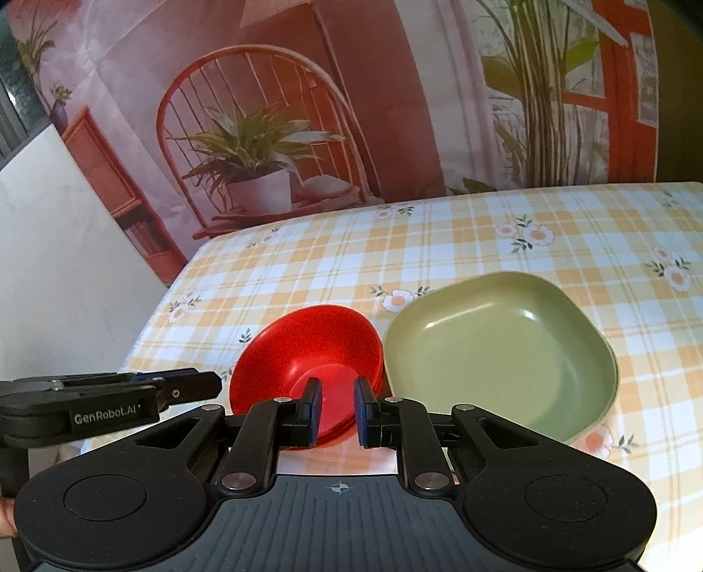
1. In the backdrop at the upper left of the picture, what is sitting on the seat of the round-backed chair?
A potted plant
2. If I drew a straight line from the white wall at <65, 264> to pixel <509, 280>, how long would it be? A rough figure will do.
1.14m
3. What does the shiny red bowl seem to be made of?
Plastic
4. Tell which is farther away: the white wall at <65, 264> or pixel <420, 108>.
the white wall at <65, 264>
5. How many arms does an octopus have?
An octopus has eight arms.
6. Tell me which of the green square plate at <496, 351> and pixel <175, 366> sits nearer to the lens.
the green square plate at <496, 351>
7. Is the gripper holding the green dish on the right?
No, the green dish is resting on the table outside the gripper's fingers.
